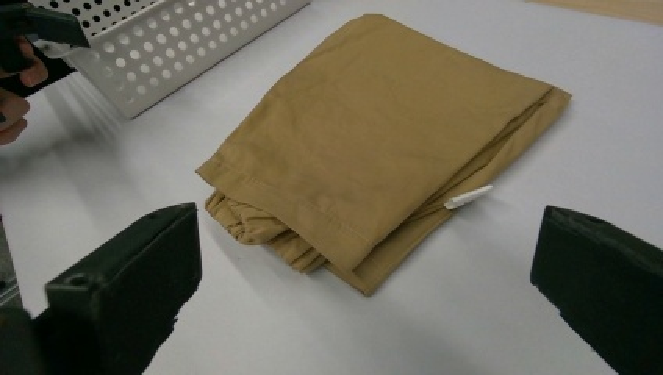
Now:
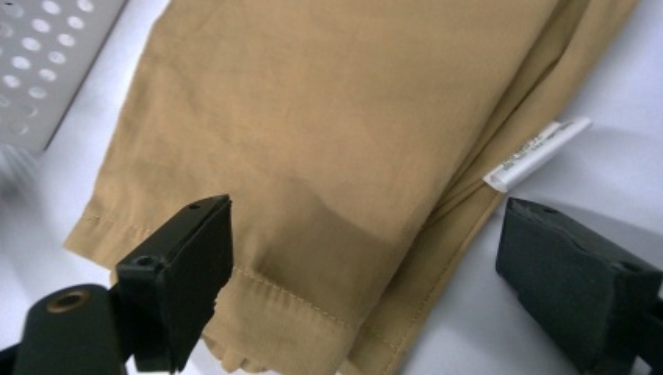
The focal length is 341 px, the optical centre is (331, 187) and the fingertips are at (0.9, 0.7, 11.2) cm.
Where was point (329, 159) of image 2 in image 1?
[372, 173]
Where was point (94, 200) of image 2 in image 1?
[219, 154]
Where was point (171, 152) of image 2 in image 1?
[274, 145]
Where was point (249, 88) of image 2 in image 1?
[331, 129]
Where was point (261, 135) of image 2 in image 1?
[333, 153]
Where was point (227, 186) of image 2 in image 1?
[306, 172]
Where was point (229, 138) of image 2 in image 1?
[312, 149]
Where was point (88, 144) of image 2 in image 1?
[175, 126]
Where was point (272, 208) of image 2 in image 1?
[335, 188]
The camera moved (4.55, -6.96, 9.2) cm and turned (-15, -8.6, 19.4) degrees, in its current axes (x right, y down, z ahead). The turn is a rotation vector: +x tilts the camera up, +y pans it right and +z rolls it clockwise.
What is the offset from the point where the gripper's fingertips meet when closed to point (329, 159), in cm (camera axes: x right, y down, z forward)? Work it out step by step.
Same point in image 1: (372, 173)
Lens distortion: small
With the camera's turn undone = (372, 173) rotated by (15, 8.6, -19.4) degrees = (405, 57)
Parallax in y = 57 - 159 = -102 px
Pixels from centre = 57 - 187 = -130 px
Depth = (focal length × move down - pixels from centre × move ahead) / parallax = (341 × (-6.96) - (-130) × 9.2) / (-102) = (-2373.36 - (-1196)) / (-102) = -1177.36 / (-102) = 11.5 cm
Right of the camera = (x - centre x) × depth / focal length = (329 - 331) × 11.5 / 341 = -0.1 cm
Down from the camera = (y - centre y) × depth / focal length = (159 - 187) × 11.5 / 341 = -0.9 cm
From the fingertips = (right, down, depth) - fingertips = (-0.1, -0.9, 11.5) - (0.9, 0.7, 11.2) = (-1.0, -1.6, 0.3) cm
Between the fingers? maybe
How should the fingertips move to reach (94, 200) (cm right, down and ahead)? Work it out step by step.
Same point in image 1: (219, 154)
Lens distortion: small
With the camera's turn undone = (219, 154) rotated by (15, 8.6, -19.4) degrees = (249, 96)
Parallax in x = 249 - 94 = 155 px
Pixels from centre = 249 - 331 = -82 px
Depth = (focal length × move right - pixels from centre × move ahead) / parallax = (341 × 4.55 - (-82) × 9.2) / 155 = (1551.55 - (-754.4)) / 155 = 2305.95 / 155 = 14.9 cm
Right of the camera = (x - centre x) × depth / focal length = (94 - 331) × 14.9 / 341 = -10.4 cm
Down from the camera = (y - centre y) × depth / focal length = (200 - 187) × 14.9 / 341 = 0.6 cm
From the fingertips = (right, down, depth) - fingertips = (-10.4, 0.6, 14.9) - (0.9, 0.7, 11.2) = (-11.3, -0.1, 3.7) cm
Between the fingers? no
